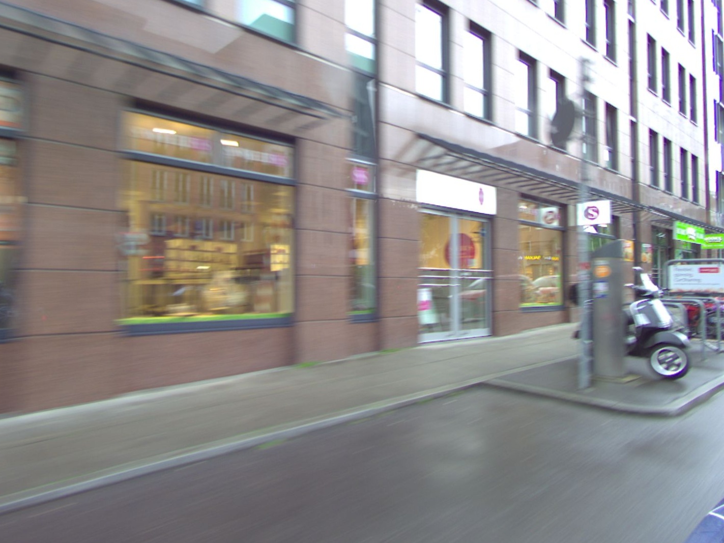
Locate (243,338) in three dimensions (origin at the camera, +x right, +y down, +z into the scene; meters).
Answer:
(-1.62, 0.88, 6.83)

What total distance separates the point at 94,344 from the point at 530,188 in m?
10.1

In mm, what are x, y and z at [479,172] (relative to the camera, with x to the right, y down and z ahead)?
(2425, -1984, 10743)

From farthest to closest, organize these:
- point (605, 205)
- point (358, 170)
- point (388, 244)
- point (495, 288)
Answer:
point (605, 205)
point (495, 288)
point (358, 170)
point (388, 244)

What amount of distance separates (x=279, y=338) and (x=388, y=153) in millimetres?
3680

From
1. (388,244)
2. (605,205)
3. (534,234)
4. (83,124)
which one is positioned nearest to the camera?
(83,124)

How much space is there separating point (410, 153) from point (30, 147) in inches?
240

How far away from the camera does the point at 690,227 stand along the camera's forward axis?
18.9 meters

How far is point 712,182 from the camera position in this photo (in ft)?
78.9

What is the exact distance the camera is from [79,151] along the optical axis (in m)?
5.26

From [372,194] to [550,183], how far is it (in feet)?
17.7

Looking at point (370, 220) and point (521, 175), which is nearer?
point (370, 220)

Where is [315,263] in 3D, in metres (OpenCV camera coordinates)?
(-0.71, -0.12, 7.59)

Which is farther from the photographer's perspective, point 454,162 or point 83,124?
point 454,162

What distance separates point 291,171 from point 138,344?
3187 millimetres

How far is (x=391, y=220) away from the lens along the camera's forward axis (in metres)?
8.81

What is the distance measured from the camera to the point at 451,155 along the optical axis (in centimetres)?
1008

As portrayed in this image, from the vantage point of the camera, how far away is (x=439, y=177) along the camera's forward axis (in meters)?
9.88

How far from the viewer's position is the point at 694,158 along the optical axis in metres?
21.8

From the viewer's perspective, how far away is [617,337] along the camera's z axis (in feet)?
22.3

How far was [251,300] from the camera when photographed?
32.5ft

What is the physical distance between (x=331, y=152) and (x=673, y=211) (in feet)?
48.6

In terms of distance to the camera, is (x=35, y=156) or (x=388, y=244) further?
(x=388, y=244)
